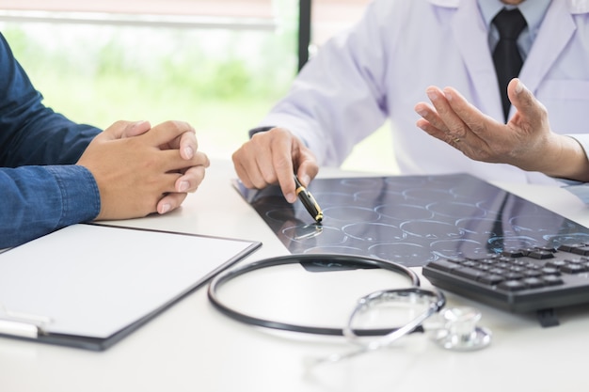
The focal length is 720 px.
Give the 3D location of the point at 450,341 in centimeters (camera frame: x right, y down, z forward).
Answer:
(13, 12, 60)

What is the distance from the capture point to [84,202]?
956 millimetres

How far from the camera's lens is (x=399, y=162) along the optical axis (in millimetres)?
1855

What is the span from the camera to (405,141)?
6.00 ft

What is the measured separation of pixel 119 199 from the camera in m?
1.00

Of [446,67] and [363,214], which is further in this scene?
[446,67]

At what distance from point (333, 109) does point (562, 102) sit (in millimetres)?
531

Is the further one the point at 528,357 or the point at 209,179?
the point at 209,179

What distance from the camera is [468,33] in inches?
67.9

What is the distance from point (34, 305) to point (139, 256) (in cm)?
17

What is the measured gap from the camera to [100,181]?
1.00 metres

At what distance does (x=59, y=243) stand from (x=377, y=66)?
3.82 ft

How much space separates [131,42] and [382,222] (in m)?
5.59

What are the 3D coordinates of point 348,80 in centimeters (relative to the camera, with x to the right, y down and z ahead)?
(14, -29, 182)

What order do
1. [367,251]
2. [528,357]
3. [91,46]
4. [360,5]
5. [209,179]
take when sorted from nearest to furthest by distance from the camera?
[528,357]
[367,251]
[209,179]
[360,5]
[91,46]

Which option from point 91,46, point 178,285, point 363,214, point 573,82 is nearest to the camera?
point 178,285

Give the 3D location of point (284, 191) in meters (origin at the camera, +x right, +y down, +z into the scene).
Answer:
(-0.02, -0.01, 1.11)

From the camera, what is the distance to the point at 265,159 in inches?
46.8

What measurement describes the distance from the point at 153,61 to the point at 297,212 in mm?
5552

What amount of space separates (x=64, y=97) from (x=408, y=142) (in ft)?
17.5

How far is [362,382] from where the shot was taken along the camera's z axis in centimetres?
54

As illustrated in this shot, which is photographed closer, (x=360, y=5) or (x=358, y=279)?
(x=358, y=279)

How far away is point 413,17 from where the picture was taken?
1831 mm
